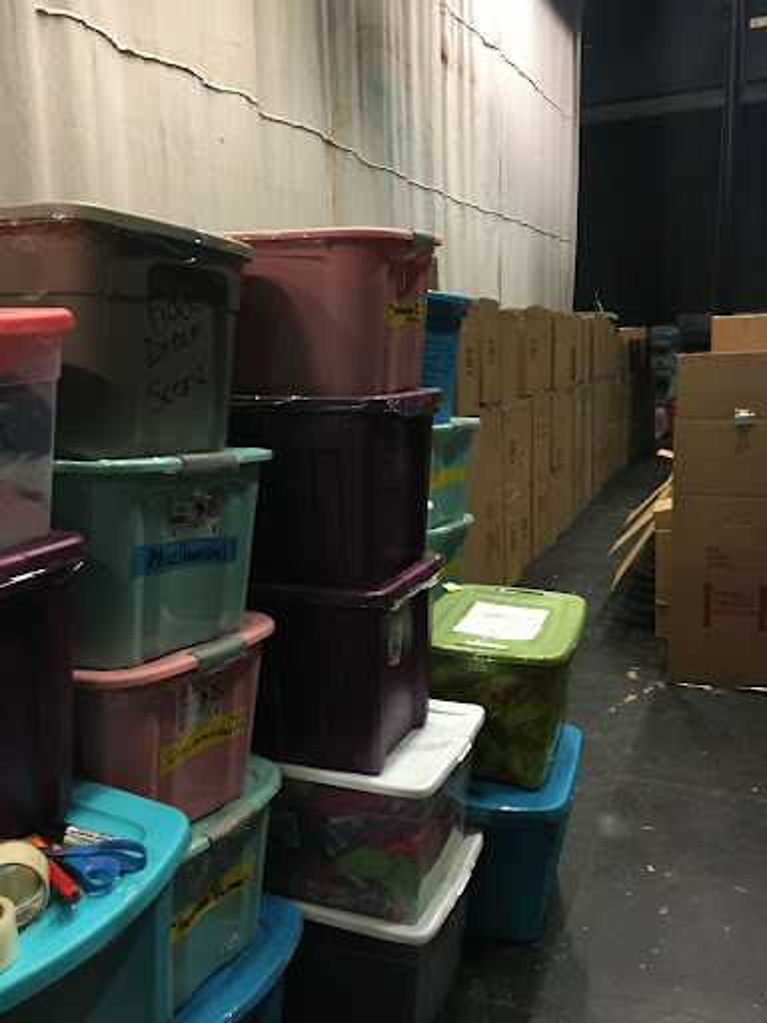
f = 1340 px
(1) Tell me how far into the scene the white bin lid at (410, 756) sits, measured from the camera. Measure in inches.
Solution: Close to 103.2in.
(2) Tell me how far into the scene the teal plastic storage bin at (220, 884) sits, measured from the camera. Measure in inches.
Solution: Close to 91.3in.
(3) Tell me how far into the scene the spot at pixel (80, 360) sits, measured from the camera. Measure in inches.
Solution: Close to 84.7in.
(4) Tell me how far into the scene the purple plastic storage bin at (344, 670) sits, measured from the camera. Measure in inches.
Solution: Close to 99.8in.
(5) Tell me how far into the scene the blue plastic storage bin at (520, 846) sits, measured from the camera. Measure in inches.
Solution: Close to 111.6in.
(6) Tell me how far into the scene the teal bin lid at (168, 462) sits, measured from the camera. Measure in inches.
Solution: Close to 86.3in.
